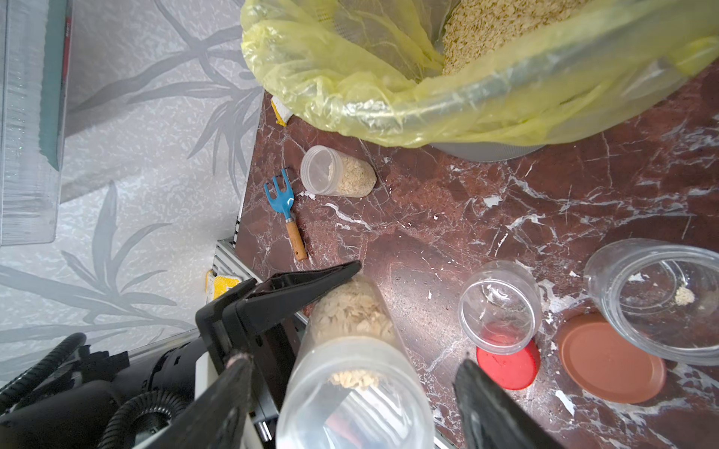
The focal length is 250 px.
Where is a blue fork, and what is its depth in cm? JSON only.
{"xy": [281, 203], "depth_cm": 55.7}
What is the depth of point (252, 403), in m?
0.155
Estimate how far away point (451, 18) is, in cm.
34.6
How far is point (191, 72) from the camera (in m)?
0.552
